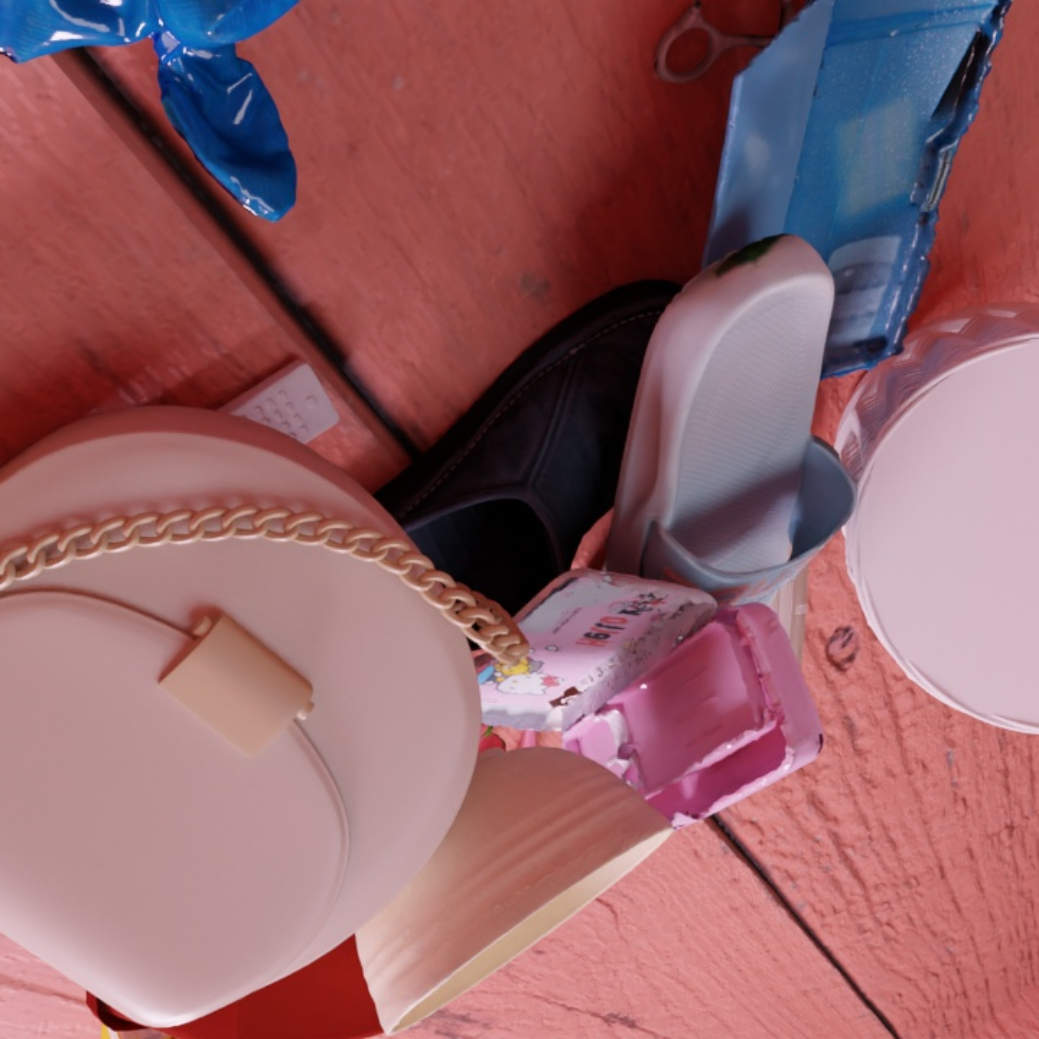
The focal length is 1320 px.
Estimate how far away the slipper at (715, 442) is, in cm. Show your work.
Edges: (788, 234), (717, 601)
Real span across the view ≈ 16.2 cm
Span in pixels = √((788 − 717)² + (601 − 234)²) = 374 px
Depth = focal length × real span ÷ span in pixels = 1320 × 16.2 ÷ 374 = 57.2 cm
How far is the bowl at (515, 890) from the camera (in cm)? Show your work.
Edges: (370, 998), (641, 795)
Real span across the view ≈ 14.8 cm
Span in pixels = √((641 − 370)² + (998 − 795)²) = 339 px
Depth = focal length × real span ÷ span in pixels = 1320 × 14.8 ÷ 339 = 57.6 cm
